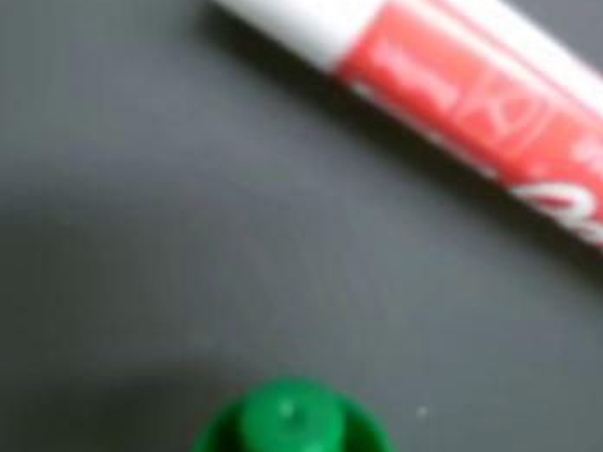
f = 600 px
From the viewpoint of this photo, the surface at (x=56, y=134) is 93 millimeters away.
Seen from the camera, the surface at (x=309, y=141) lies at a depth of 98 millimeters.
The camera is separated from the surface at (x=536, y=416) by 119 millimeters.
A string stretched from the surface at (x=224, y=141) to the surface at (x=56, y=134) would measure 26 millimeters.
